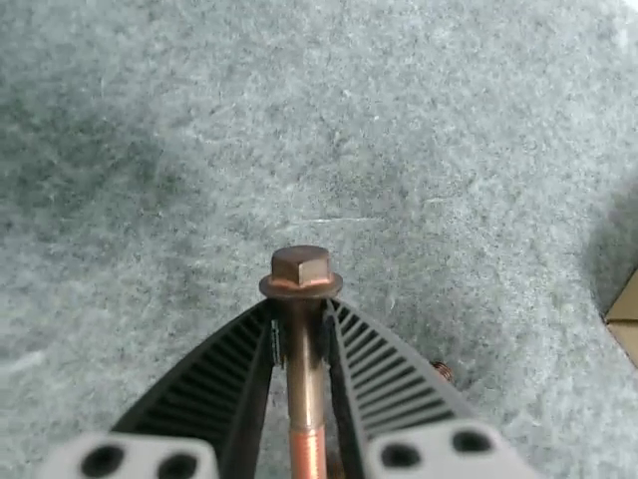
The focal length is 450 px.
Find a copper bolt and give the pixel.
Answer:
[299, 271]

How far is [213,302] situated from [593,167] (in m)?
0.246

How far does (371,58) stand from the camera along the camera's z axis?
0.236 meters

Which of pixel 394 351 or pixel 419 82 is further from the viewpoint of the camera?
pixel 419 82

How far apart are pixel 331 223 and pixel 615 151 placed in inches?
8.16

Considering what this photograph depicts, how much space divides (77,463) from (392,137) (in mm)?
200

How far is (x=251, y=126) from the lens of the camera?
8.15 inches

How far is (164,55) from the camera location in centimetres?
19.8

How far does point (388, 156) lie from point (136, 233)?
12.6 cm

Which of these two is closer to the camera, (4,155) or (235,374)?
(235,374)

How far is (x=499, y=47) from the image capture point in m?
0.268

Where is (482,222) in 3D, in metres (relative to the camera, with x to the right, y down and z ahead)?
(0.089, -0.009, 0.245)

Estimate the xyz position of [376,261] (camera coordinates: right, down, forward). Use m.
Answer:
(0.027, 0.011, 0.218)

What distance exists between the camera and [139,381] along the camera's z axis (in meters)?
0.174

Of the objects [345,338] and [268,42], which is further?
[268,42]

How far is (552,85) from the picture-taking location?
279 mm

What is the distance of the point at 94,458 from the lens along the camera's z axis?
70mm

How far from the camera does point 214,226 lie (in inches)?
7.62
